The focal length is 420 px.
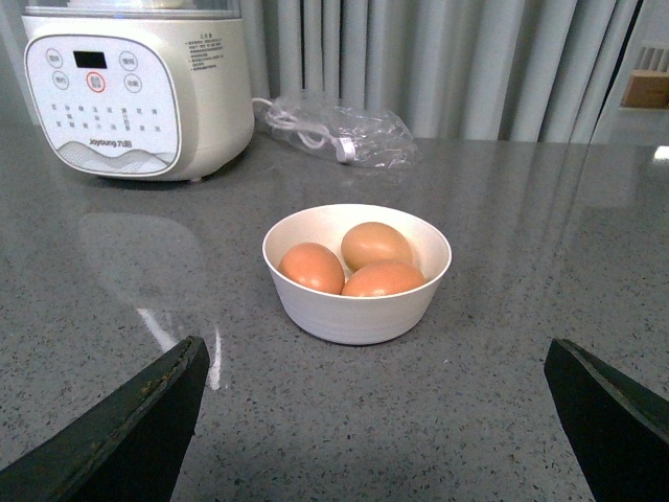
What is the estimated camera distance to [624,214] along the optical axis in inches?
16.90

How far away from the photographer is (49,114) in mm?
413

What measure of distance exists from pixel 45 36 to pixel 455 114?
551 millimetres

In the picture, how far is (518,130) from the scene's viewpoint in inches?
26.54

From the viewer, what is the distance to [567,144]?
653 mm

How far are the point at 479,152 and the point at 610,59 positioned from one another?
228mm

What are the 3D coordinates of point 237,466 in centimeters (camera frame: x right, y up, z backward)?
(-4.4, -9.5, -18.7)

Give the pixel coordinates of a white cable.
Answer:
(344, 151)

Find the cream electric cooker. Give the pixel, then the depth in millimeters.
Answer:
(137, 95), 392 millimeters

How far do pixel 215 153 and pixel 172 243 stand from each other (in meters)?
0.143

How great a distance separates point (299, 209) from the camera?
0.423 m

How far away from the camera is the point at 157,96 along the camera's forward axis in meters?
0.392

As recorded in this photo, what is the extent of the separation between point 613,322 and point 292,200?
305 mm

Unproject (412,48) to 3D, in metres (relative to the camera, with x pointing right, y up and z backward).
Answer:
(0.116, 0.314, -0.626)

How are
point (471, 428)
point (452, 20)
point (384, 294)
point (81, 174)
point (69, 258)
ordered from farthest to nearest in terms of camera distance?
point (452, 20) > point (81, 174) > point (69, 258) > point (384, 294) > point (471, 428)

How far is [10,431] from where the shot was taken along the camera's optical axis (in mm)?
200

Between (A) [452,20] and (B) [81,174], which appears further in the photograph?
(A) [452,20]

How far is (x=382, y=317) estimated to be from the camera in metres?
0.231

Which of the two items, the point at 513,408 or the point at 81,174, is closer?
the point at 513,408
